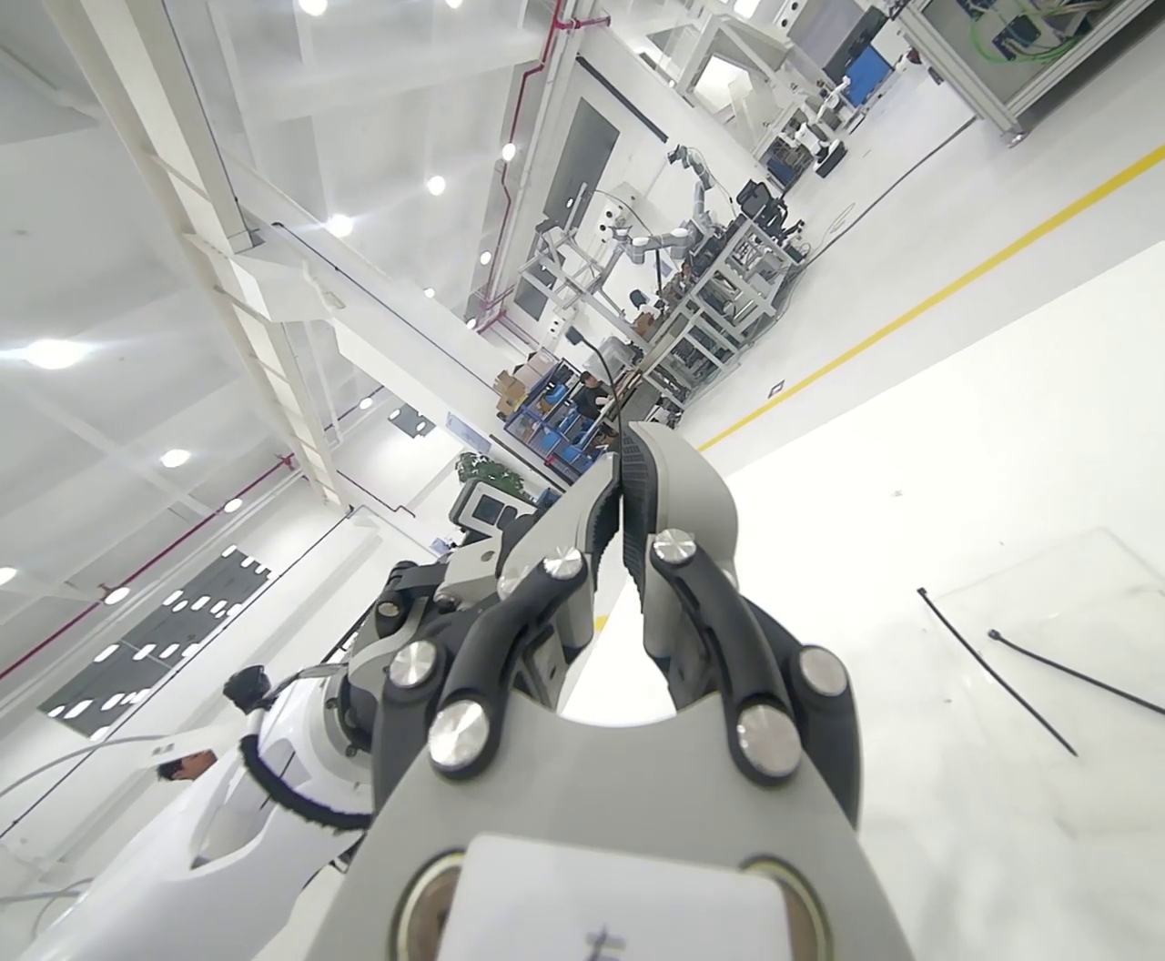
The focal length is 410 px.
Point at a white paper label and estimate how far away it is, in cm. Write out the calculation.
Position in the image: (528, 899)
Edges: (454, 897), (782, 897)
Span in pixels = 782 - 454 = 328 px
True span ≈ 3.8 cm
Distance from the camera = focal length * true span / span in pixels = 410 * 3.8 / 328 = 4.8 cm
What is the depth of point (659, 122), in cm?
513.3
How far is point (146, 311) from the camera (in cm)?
378.8
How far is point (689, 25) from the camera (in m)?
5.837
